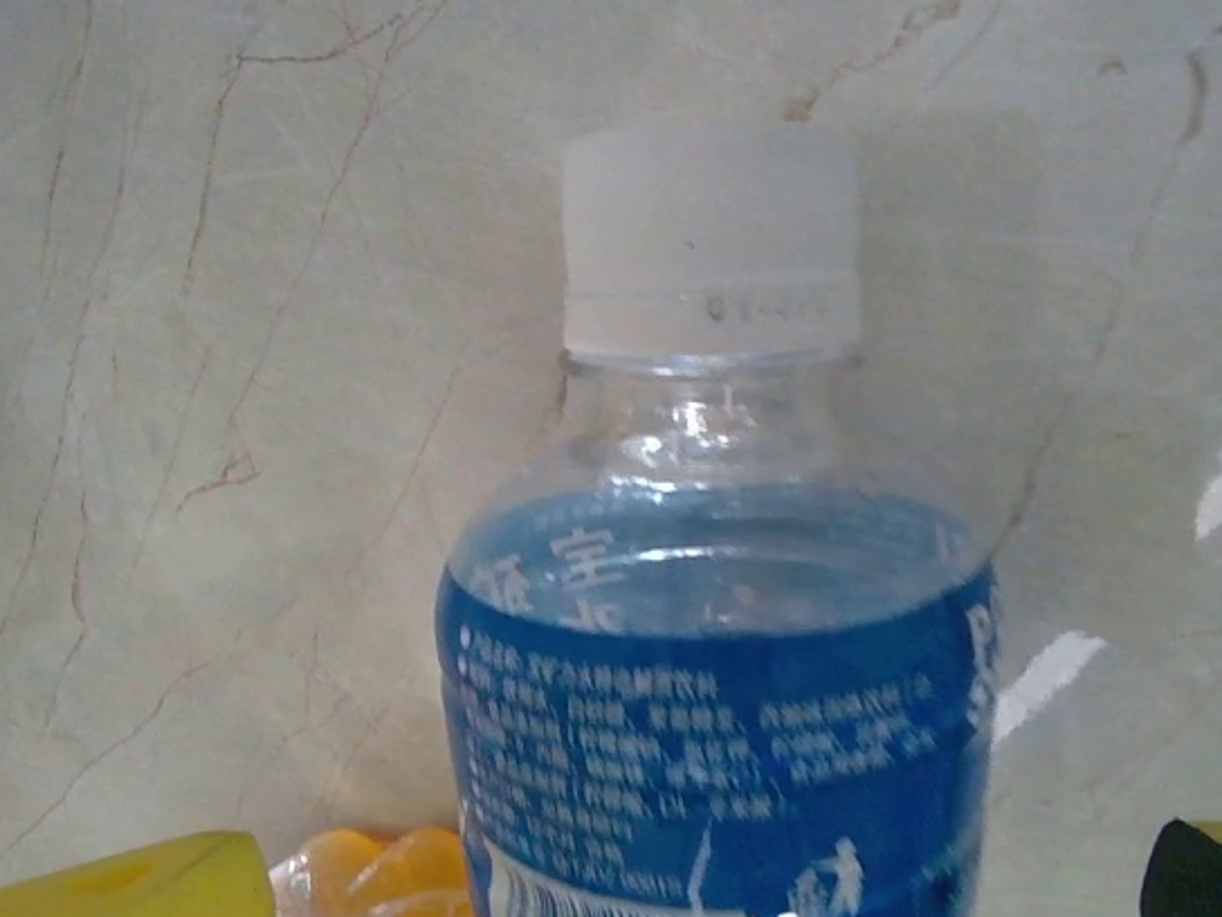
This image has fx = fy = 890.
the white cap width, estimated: 40 mm
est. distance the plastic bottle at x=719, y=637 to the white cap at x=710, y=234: 65 mm
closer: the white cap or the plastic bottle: The plastic bottle
